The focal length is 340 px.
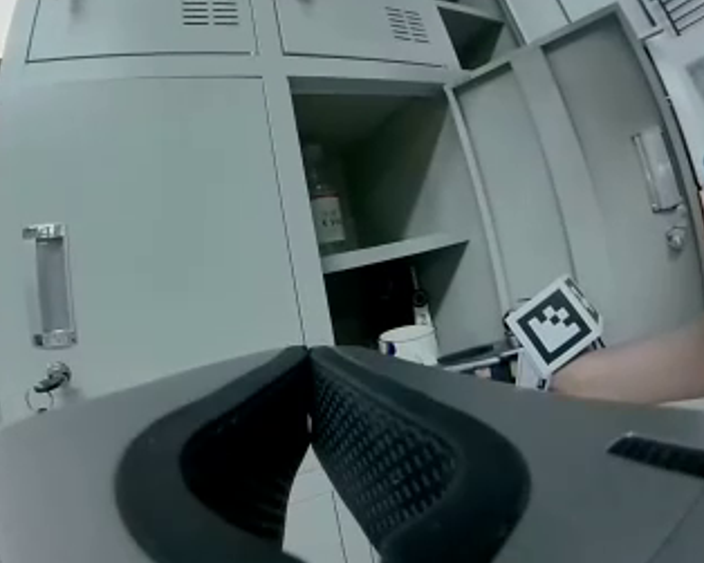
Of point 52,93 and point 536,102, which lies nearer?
point 52,93

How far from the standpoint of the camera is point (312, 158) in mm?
563

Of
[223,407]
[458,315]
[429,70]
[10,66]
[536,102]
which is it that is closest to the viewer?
[223,407]

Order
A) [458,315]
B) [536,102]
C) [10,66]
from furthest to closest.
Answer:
[458,315] > [536,102] > [10,66]

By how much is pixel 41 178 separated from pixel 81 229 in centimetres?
6.5

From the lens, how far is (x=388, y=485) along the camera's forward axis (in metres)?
0.087

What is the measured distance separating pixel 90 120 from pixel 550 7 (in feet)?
2.728

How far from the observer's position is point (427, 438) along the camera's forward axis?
76 mm

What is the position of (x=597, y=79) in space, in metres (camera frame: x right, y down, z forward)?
(0.308, -0.218, 0.321)

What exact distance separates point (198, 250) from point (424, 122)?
1.374ft

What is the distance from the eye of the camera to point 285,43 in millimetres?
325

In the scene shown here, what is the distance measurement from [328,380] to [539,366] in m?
0.271

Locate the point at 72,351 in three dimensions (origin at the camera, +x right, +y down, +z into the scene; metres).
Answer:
(-0.236, 0.076, 0.245)

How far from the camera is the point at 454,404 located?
0.084 metres

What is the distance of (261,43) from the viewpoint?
0.311 metres

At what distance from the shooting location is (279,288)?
32.8cm

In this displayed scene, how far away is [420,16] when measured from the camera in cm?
42.2

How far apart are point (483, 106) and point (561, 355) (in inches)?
12.97

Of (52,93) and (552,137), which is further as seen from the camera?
(552,137)

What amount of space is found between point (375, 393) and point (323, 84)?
38.1 cm

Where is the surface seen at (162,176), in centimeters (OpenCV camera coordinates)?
(-17.7, -9.2, 27.4)

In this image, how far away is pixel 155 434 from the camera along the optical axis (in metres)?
0.065

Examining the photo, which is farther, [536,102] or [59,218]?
[536,102]
